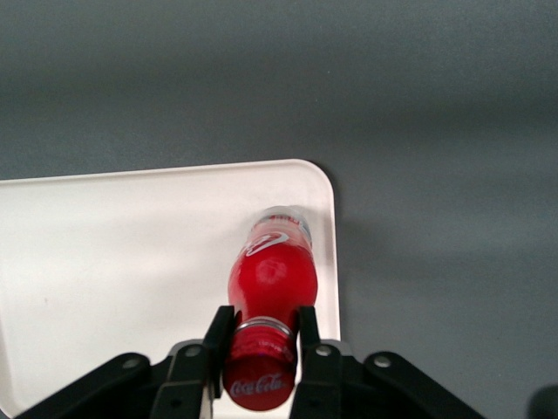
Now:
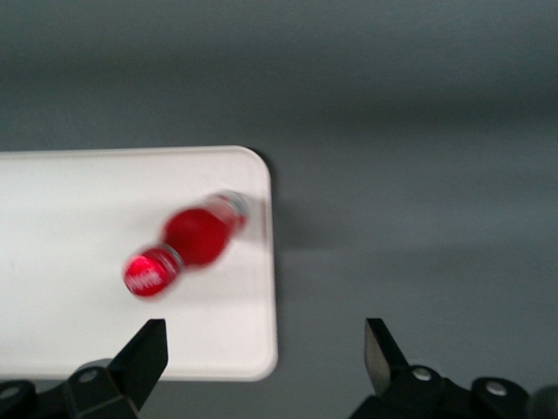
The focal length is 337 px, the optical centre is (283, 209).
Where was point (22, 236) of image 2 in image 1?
[57, 268]
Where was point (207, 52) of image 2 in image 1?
[256, 54]
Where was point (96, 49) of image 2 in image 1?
[133, 59]
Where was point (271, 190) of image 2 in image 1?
[334, 205]
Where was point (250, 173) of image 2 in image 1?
[309, 188]
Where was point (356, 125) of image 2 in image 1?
[431, 127]
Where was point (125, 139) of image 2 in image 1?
[167, 156]
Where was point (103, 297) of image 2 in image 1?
[145, 334]
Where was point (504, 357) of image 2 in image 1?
out of view
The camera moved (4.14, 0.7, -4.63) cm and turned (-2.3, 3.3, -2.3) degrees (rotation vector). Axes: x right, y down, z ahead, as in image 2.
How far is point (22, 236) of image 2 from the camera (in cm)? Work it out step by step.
Same point in image 1: (57, 268)
Lens distortion: small
Without the rotation = (57, 268) rotated by (2.3, -3.3, 2.3) degrees = (27, 247)
Shift in y = 247 − 236 = 11 px
Pixels from centre = 247 − 209 = 38 px
Depth = (focal length × move down − pixels from centre × move ahead) ÷ shift = (337 × 0.7 − 38 × (-4.63)) ÷ 11 = (235.9 − (-175.94)) ÷ 11 = 411.84 ÷ 11 = 37.4 cm
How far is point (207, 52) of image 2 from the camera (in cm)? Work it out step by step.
Same point in image 1: (256, 54)
Lens distortion: small
Without the rotation = (256, 54) rotated by (2.3, -3.3, 2.3) degrees = (242, 35)
Shift in x = 242 − 207 = 35 px
Pixels from centre = 242 − 283 = -41 px
Depth = (focal length × move right − pixels from centre × move ahead) ÷ shift = (337 × 4.14 − (-41) × (-4.63)) ÷ 35 = (1395.18 − 189.83) ÷ 35 = 1205.35 ÷ 35 = 34.4 cm
